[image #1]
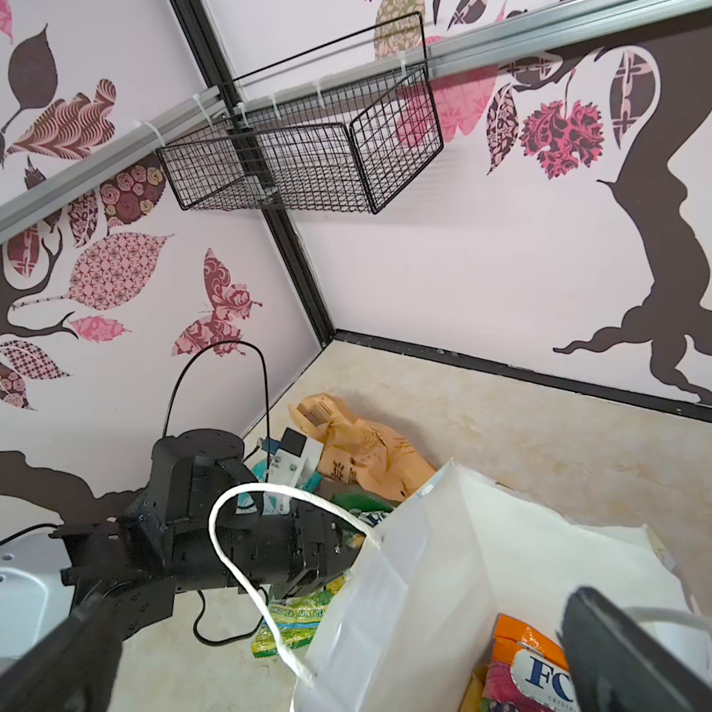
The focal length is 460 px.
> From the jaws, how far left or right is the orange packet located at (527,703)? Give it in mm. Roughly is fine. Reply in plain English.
Just about 151mm to the right.
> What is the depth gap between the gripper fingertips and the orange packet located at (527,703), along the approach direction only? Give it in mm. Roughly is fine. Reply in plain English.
Looks like 145mm.
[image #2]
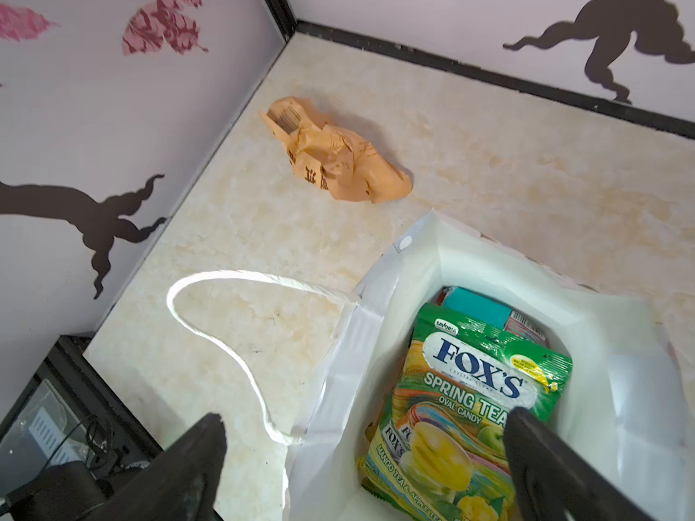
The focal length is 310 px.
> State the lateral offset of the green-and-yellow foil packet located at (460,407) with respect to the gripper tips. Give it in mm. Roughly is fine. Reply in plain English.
84mm to the right, roughly.
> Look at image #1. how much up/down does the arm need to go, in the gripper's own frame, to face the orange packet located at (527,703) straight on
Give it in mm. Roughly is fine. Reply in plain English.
You need 308mm down.
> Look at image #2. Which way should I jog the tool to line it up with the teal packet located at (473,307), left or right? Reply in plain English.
Right, no doubt.
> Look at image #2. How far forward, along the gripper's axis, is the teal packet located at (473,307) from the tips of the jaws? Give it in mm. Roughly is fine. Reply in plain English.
About 201mm, forward only.
